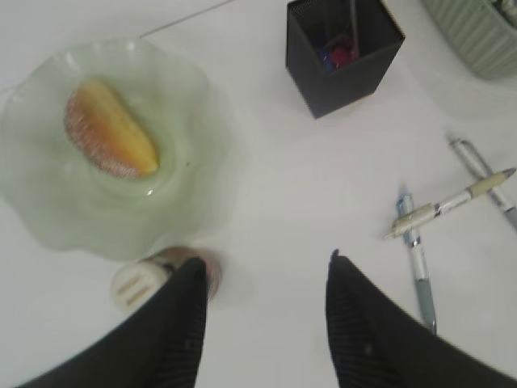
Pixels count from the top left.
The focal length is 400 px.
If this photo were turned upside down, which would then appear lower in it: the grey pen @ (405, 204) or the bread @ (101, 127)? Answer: the bread
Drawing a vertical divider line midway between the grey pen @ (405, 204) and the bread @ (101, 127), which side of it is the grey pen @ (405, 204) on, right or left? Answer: right
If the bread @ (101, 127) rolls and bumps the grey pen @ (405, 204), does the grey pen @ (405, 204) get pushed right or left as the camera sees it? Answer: right
